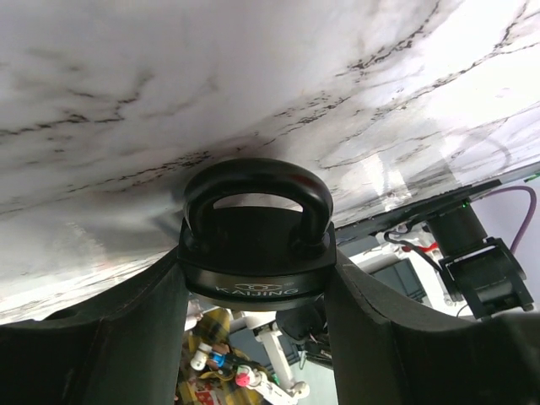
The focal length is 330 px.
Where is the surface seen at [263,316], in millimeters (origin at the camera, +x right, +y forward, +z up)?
(-27, 1046, -349)

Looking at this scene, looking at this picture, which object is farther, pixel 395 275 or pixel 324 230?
pixel 395 275

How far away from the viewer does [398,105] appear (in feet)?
0.31

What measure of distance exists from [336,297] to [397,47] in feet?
0.23

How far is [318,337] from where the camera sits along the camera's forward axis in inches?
8.04

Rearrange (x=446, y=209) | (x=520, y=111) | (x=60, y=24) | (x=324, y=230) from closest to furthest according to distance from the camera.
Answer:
(x=60, y=24)
(x=324, y=230)
(x=520, y=111)
(x=446, y=209)

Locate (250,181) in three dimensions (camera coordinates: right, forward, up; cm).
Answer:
(-0.5, 8.0, 0.6)

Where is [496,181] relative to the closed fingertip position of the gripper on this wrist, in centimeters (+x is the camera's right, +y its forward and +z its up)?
(33.3, 32.8, 5.5)

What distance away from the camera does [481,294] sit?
0.41 metres

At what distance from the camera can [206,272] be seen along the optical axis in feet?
0.36

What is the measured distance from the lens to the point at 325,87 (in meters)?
0.07

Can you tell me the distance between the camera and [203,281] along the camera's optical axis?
11.5cm

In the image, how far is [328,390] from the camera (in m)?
2.52

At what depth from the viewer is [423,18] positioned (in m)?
0.06

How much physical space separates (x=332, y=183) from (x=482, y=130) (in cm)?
8.1

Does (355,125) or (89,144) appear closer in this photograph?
(89,144)

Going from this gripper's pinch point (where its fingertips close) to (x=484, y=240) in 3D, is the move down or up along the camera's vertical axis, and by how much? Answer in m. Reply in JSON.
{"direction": "down", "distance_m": 0.026}

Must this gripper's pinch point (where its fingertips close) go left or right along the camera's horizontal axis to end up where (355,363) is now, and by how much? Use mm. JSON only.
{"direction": "right", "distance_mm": 27}

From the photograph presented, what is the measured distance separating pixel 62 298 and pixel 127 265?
43mm

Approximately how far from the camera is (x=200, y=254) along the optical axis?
11.1 centimetres

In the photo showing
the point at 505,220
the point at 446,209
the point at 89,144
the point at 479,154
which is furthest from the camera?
the point at 505,220

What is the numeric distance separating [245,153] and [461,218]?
0.44 metres

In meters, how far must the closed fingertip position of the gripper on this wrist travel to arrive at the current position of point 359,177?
0.06

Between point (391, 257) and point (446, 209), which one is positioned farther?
point (391, 257)

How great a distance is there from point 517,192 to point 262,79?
775 millimetres

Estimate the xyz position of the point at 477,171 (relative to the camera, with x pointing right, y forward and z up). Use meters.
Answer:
(0.195, 0.310, 0.033)

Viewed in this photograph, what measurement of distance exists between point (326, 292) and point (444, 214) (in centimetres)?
38.9
